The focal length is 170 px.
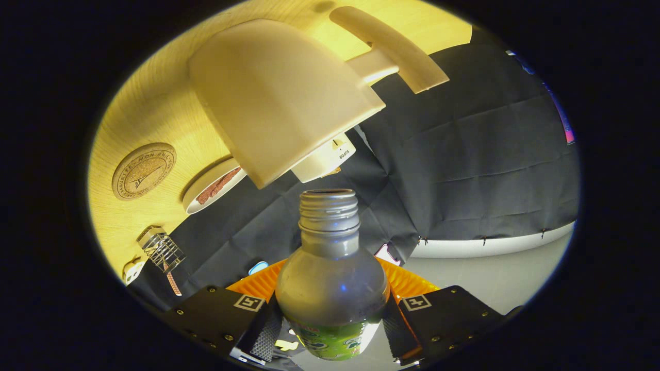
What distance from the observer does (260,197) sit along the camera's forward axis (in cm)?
60.9

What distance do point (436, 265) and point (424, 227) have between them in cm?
144.6

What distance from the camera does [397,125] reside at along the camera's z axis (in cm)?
87.4

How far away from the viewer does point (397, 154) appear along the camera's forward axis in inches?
39.56

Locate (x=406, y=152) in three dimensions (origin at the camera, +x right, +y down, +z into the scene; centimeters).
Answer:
(45.5, -28.4, 97.0)

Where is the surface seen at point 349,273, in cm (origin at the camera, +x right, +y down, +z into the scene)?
(0.8, 4.5, 7.2)

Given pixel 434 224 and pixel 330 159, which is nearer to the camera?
pixel 330 159

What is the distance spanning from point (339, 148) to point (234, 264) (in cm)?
60.8

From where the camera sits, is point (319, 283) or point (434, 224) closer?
point (319, 283)

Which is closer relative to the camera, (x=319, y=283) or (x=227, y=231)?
(x=319, y=283)

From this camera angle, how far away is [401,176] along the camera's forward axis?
1.097 m

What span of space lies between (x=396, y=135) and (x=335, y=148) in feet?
2.382

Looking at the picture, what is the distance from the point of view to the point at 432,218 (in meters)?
1.228

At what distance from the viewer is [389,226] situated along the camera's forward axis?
43.50 inches

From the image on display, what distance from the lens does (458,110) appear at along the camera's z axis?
0.626 metres

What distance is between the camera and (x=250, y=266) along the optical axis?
0.554 meters

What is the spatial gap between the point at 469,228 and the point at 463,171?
70.8 centimetres

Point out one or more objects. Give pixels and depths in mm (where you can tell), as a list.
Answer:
- coaster [143,171]
- bottle [330,273]: 71 mm
- wooden counter [155,107]
- cup [278,97]
- white dish [213,186]
- white box [323,157]: 362 mm
